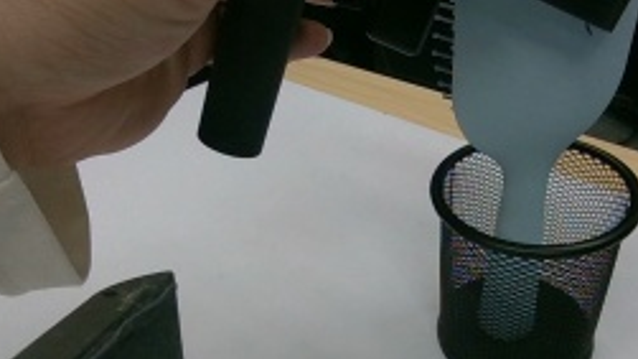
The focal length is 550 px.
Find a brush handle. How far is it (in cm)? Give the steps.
Pixel: (263, 16)
Edge pixels: (213, 58), (279, 76)
Size in the image = √((279 − 213)² + (76 − 58)²) = 68 px
Real size ≈ 2.2 cm
Distance from the camera = focal length × real size / size in the image = 550 × 2.2 / 68 = 17.8 cm
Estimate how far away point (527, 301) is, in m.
0.234
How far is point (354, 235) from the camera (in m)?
0.377
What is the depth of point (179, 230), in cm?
39.1
